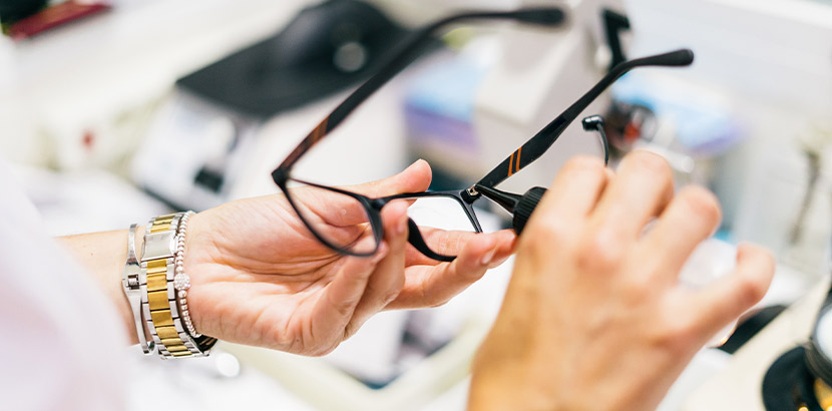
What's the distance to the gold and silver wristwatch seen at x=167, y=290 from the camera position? 16.8 in
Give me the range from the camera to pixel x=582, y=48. 19.6 in
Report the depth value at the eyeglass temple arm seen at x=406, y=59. 15.2 in
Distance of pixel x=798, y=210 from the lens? 24.9 in
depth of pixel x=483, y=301 23.3 in
